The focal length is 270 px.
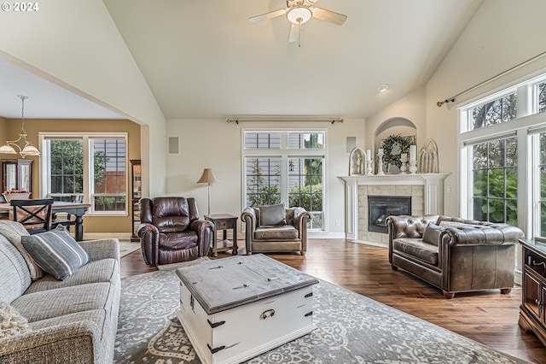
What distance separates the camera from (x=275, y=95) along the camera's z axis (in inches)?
201

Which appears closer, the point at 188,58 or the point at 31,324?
the point at 31,324

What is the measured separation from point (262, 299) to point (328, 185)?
4254mm

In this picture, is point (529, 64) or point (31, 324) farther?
point (529, 64)

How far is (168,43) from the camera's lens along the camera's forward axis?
3957mm

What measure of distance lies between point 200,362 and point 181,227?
9.48ft

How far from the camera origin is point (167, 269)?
3.82m

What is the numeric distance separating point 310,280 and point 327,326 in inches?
19.9

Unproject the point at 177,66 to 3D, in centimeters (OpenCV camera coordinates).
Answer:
(-158, -190, 438)

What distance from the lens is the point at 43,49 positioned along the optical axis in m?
2.50

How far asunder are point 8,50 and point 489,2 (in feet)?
17.5

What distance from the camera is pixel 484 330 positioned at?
7.51 feet

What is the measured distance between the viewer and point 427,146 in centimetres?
484

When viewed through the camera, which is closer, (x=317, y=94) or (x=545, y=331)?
(x=545, y=331)

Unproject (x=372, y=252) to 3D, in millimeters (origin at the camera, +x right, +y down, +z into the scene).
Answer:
(1779, 1260, 4758)

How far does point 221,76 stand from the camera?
4625 millimetres

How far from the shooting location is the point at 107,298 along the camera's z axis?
1.82 meters

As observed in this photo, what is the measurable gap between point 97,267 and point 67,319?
99 cm

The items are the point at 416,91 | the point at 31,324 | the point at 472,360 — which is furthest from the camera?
the point at 416,91

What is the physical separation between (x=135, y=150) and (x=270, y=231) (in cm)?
360

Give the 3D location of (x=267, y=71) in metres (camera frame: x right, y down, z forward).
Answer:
(-0.09, -1.88, 4.53)

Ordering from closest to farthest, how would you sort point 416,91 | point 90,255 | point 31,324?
point 31,324
point 90,255
point 416,91

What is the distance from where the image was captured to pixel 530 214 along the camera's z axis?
123 inches
